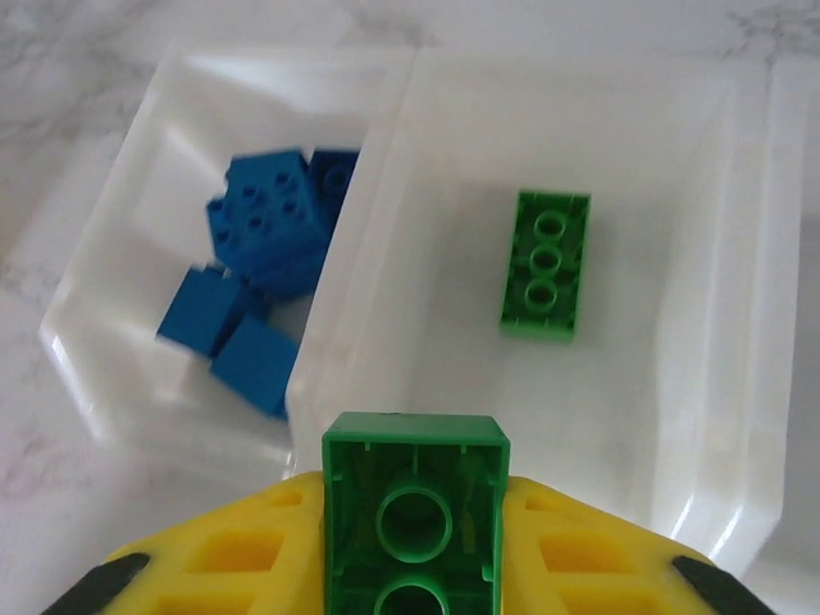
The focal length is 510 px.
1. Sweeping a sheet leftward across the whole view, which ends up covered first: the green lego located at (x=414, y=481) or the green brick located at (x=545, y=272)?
The green brick
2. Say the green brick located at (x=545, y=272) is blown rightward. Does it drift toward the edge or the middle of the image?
The edge
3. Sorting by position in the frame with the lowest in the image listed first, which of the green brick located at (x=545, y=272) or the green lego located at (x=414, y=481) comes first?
The green lego
